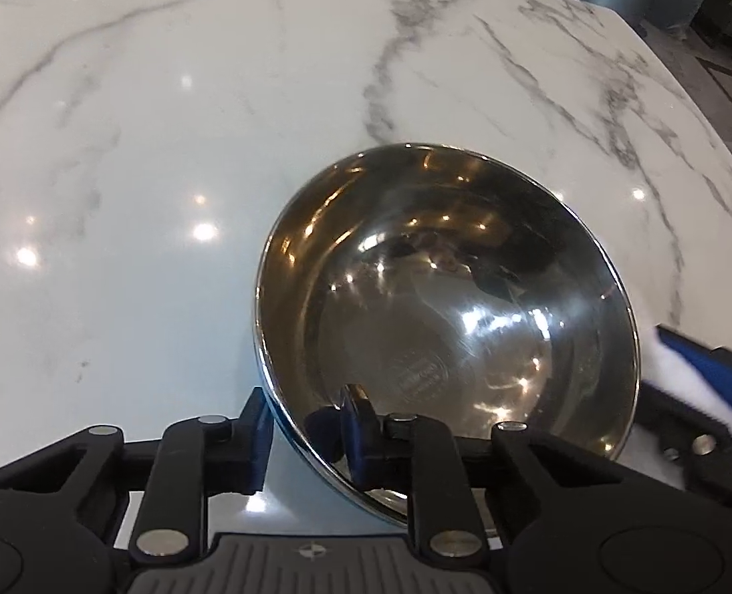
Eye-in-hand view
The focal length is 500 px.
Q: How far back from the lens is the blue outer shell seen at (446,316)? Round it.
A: 18 centimetres.
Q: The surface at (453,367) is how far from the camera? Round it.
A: 17 centimetres.
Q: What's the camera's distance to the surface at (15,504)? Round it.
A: 6 centimetres.
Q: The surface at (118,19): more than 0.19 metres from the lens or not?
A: Yes.
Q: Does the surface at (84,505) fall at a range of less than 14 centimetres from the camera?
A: Yes.
